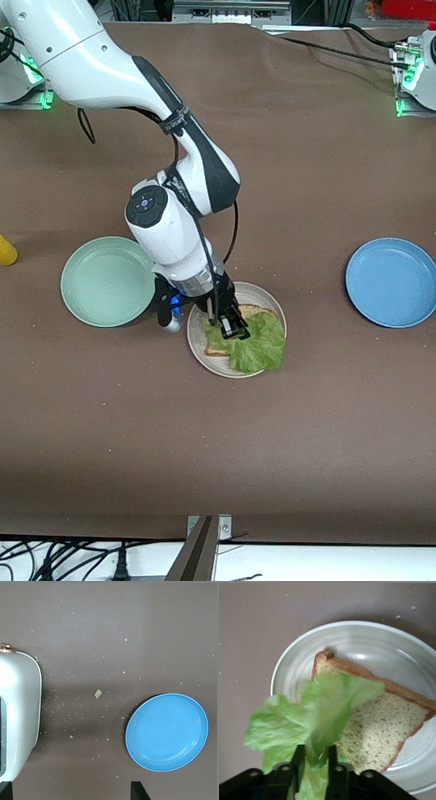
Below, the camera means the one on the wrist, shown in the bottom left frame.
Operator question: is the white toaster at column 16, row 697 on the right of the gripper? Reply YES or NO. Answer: NO
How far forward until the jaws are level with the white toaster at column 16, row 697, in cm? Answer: approx. 13.9 cm
